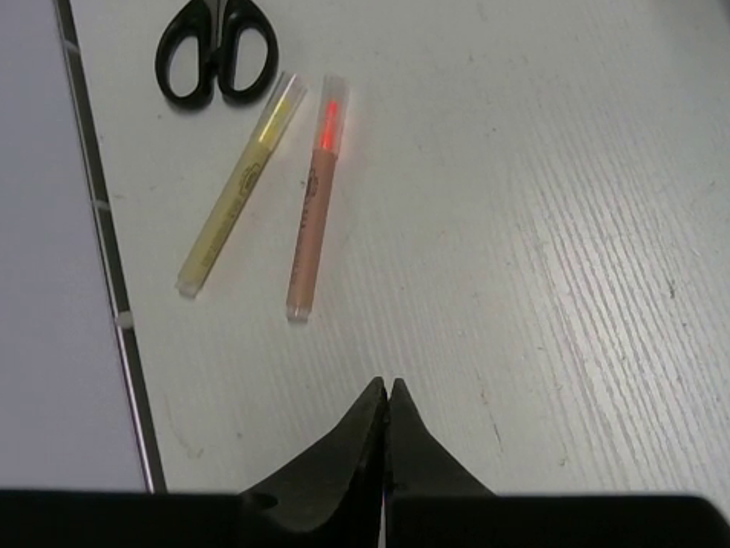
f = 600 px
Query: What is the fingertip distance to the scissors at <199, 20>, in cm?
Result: 25.7cm
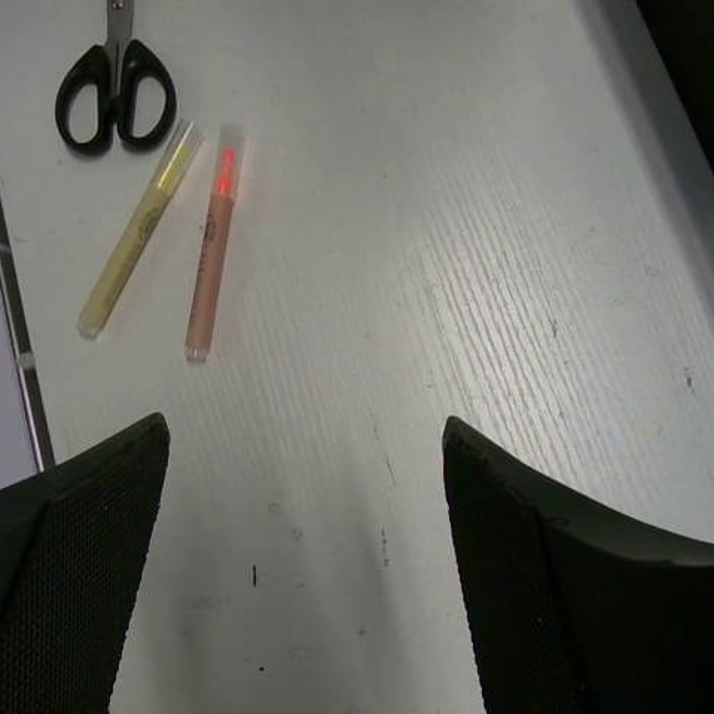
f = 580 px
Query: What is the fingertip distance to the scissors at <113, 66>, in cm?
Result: 26.0cm
